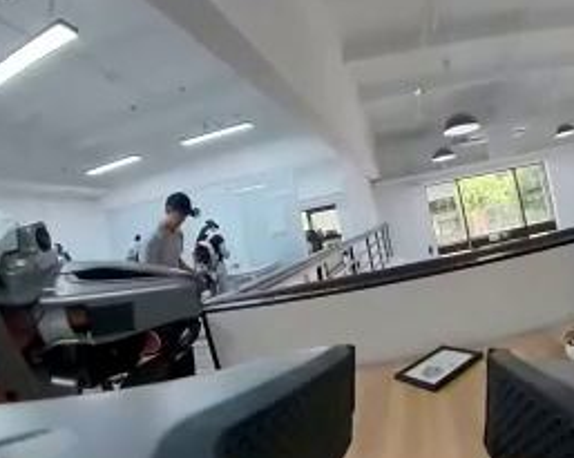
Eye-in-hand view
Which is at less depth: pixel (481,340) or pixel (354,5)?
It looks like pixel (481,340) is nearer.

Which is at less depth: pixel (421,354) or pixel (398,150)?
It looks like pixel (421,354) is nearer.

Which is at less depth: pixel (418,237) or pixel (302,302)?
It looks like pixel (302,302) is nearer.

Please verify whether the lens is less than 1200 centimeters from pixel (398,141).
Yes

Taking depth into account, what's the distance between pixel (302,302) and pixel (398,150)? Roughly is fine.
Roughly 615 centimeters in a straight line.

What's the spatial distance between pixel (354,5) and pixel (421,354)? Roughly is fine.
Estimated: 405 centimeters.

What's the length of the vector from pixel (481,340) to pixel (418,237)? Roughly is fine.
approx 582 centimeters

